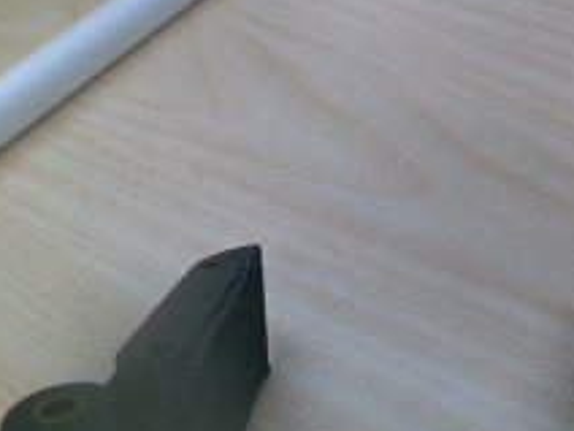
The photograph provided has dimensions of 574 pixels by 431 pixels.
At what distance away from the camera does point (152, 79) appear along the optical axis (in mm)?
159

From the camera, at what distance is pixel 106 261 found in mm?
130

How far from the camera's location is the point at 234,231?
130mm

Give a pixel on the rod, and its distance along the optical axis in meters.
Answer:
[44,77], 0.158 meters

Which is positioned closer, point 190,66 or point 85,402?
point 85,402

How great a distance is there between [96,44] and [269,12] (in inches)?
1.80

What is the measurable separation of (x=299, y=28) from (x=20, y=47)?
0.242 feet

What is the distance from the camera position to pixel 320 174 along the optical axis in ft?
0.44

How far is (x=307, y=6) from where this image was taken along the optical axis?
16.8 cm

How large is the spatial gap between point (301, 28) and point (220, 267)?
3.79 inches

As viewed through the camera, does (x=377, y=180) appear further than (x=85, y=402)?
Yes

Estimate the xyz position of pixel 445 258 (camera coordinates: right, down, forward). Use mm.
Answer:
(33, 9, 118)

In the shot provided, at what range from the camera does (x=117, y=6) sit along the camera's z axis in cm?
16.7

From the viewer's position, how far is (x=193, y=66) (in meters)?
0.16

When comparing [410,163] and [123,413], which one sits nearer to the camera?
[123,413]

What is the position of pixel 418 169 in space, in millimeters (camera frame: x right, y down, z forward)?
(30, -11, 132)

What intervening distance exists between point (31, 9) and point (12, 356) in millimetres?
105

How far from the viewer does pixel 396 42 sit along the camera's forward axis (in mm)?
156
